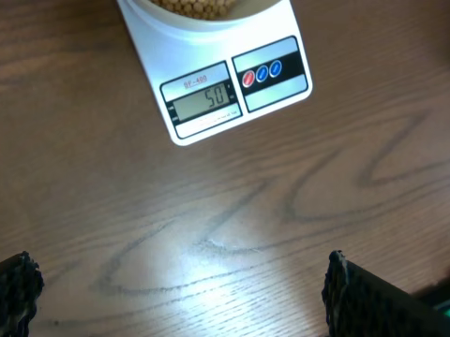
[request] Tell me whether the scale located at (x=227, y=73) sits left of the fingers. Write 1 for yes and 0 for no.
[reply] 0
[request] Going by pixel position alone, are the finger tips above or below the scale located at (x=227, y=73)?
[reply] below
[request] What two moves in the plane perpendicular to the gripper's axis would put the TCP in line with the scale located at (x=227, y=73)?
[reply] 3.9cm to the right and 2.7cm up
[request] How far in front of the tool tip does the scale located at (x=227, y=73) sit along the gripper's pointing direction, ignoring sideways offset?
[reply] 22.5cm
